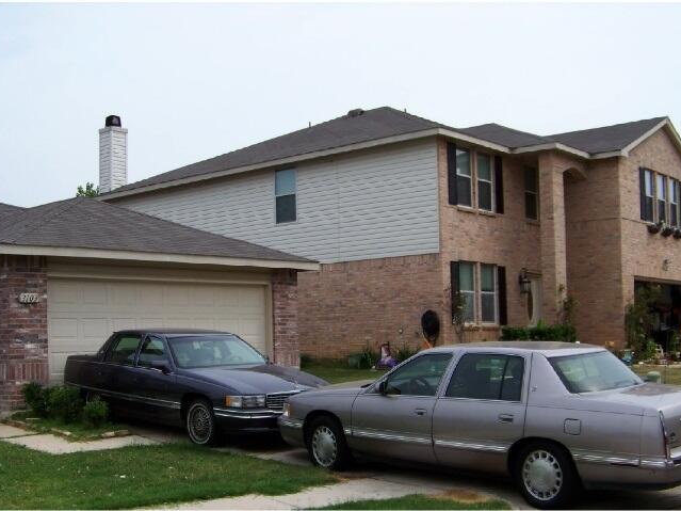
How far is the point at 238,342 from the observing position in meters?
13.0

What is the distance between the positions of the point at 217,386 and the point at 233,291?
5.94 m

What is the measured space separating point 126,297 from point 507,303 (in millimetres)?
11380

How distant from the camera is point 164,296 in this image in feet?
51.5

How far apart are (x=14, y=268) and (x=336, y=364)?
10.7 meters

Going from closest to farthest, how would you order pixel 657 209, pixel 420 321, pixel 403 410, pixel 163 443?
pixel 403 410, pixel 163 443, pixel 420 321, pixel 657 209

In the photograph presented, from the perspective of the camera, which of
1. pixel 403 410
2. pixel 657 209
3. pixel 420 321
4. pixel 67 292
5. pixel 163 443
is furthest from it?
pixel 657 209

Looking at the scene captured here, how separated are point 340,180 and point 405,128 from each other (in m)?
2.34

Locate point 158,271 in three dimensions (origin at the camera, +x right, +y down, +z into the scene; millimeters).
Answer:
(-3221, 282, 15471)

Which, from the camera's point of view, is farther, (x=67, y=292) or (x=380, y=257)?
(x=380, y=257)

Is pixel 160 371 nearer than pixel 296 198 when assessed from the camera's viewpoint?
Yes

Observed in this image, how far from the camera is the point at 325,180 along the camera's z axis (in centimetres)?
2339

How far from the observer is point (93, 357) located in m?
13.0

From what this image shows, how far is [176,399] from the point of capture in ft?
37.3

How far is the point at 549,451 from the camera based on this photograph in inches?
311

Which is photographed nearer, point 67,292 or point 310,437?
point 310,437

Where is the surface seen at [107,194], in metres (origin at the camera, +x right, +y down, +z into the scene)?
(-7.64, -1.99, 28.62)

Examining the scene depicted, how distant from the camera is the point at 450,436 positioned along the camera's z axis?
8596mm

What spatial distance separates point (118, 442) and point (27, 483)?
101 inches

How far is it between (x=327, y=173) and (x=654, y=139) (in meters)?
10.9

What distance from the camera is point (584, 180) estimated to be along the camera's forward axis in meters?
25.3

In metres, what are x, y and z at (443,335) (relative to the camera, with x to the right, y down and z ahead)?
(2.44, 1.88, 20.70)

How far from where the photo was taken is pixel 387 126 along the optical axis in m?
23.0
